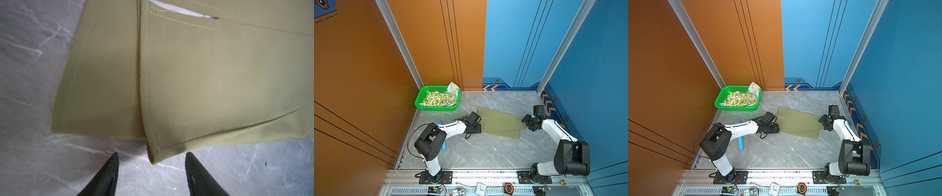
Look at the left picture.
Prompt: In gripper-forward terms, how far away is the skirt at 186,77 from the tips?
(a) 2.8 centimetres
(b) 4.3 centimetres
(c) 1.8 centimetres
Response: b

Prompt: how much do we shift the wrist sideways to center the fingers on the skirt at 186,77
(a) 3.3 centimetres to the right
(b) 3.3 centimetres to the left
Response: a

